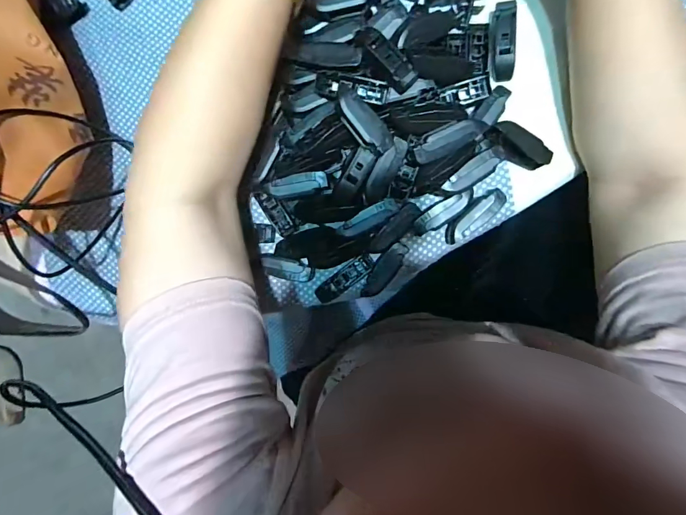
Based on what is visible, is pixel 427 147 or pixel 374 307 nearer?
pixel 427 147

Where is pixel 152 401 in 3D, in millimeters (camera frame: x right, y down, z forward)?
(-100, 75, 201)

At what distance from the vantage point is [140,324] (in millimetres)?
215

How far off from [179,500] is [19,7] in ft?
1.19

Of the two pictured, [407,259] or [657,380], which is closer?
[657,380]

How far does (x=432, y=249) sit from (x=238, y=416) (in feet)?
0.66

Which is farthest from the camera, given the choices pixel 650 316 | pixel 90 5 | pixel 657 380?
pixel 90 5

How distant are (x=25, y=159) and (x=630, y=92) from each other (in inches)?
16.61

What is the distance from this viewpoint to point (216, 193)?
247 mm

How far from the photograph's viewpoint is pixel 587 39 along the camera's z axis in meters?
0.26

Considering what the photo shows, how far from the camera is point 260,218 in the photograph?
348mm

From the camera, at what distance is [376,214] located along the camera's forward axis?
0.30 meters

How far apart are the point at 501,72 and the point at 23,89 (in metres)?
0.36

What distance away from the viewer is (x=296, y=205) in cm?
32.7

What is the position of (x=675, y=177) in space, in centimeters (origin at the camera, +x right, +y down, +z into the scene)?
(22.2, -5.3, 25.6)

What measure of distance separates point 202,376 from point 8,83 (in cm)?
24.9

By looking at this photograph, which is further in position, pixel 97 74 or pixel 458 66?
pixel 97 74

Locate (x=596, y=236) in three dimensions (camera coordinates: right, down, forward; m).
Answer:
(0.199, -0.017, 0.302)

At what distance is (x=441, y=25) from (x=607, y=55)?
4.70 inches

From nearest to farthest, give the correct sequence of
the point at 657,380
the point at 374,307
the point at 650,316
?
the point at 657,380
the point at 650,316
the point at 374,307

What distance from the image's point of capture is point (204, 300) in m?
0.22

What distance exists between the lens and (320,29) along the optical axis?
0.993 feet

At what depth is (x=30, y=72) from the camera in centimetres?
28.2
